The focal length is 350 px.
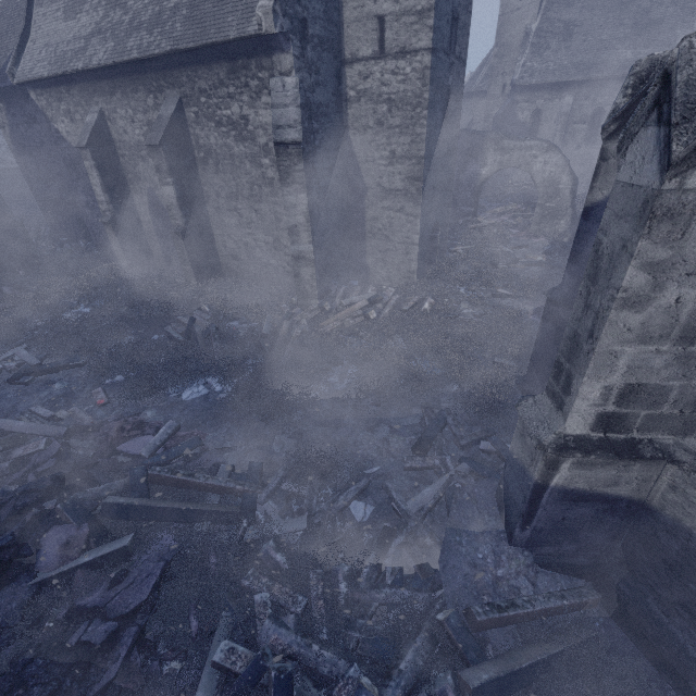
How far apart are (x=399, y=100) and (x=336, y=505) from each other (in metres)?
10.3

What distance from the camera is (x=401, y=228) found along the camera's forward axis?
11.4 m

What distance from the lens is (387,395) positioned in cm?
714

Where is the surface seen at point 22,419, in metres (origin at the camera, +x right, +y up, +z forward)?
(-6.52, -1.42, 6.96)

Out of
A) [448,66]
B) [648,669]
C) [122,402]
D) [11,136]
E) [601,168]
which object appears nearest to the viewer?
[648,669]

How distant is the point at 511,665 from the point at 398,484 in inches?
102

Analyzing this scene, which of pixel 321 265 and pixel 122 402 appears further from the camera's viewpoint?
pixel 321 265

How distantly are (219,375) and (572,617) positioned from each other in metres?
7.15

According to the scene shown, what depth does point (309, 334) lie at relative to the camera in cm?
948

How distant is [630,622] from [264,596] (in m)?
4.24

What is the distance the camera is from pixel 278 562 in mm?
4492

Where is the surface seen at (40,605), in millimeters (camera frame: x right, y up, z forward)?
(-3728, -3121, 4223)

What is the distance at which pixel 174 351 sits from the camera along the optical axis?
8852mm

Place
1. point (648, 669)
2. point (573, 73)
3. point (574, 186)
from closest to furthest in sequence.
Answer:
point (648, 669)
point (574, 186)
point (573, 73)

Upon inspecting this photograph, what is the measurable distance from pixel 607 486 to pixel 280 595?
3850 millimetres

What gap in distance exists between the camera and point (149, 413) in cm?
728

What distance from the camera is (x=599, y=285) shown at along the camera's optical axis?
2805 mm

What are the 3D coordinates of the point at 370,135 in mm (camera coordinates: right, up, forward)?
(670, 6391, 10461)

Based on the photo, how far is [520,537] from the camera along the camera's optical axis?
4309mm

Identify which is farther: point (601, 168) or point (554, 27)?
point (554, 27)

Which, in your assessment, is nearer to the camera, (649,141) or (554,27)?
(649,141)

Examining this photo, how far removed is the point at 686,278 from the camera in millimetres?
2484

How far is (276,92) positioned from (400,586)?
33.0 ft
